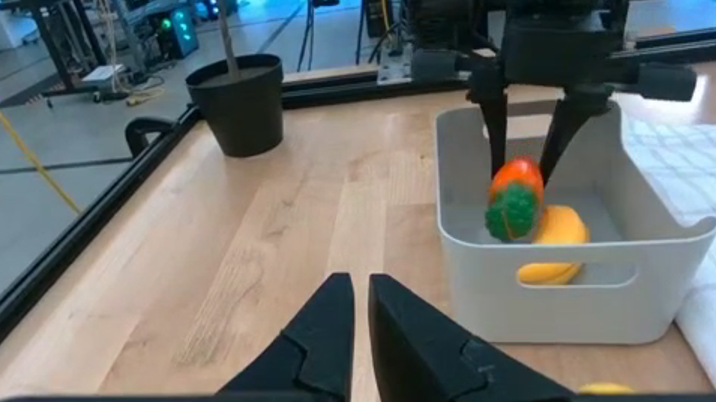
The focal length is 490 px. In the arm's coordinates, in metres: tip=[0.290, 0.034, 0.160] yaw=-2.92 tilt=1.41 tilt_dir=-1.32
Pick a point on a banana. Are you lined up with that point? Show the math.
Banana: pixel (563, 230)
Where the gripper would land if lowered straight down: below the picture
Error right in the picture: about 0.133 m
Error up in the picture: about 0.190 m
Picture right, in the arm's axes = (cos(yaw), sin(yaw)) = (cos(-2.92), sin(-2.92)) = (-0.976, -0.220)
Picture up, in the arm's axes = (-sin(yaw), cos(yaw)) = (0.220, -0.976)
Move = error right * picture right + error up * picture up = 0.133 * (-0.976, -0.220) + 0.190 * (0.220, -0.976) = (-0.088, -0.215) m
Goal = tip + move = (0.290, 0.034) + (-0.088, -0.215) = (0.202, -0.181) m
Length of the move = sqrt((-0.088)^2 + (-0.215)^2) = 0.232 m
Lined up (within 0.02 m)? 0.232 >= 0.02, so no
